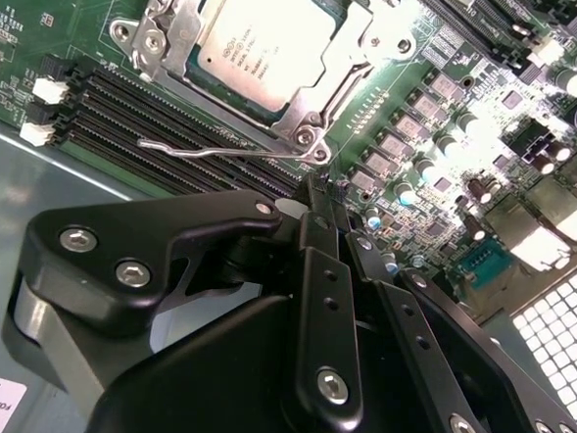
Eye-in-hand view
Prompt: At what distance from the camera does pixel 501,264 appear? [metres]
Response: Depth: 0.201 metres.

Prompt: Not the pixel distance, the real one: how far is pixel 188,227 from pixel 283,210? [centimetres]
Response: Somewhere around 4.8 centimetres.

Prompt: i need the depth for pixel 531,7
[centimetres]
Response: The depth is 14.0 centimetres.

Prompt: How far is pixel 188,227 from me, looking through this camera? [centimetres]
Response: Depth: 9.1 centimetres.

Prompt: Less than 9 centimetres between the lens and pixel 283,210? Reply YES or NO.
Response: NO

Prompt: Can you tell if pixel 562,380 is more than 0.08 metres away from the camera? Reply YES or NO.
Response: YES

